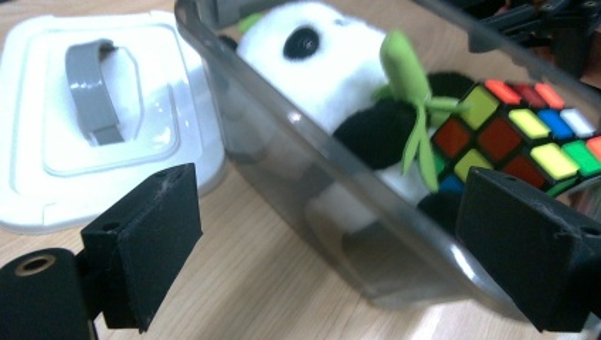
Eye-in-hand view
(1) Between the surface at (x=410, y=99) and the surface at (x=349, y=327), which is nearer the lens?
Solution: surface at (x=410, y=99)
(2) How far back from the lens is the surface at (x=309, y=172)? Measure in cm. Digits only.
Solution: 16.9
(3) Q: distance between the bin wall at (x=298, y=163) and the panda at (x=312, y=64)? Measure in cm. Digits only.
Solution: 5.8
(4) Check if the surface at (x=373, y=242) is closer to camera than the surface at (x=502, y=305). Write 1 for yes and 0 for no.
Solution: 0
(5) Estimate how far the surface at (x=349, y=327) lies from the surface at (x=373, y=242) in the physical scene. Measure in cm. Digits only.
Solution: 8.3
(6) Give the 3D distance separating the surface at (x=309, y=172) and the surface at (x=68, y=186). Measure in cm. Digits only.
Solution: 19.3
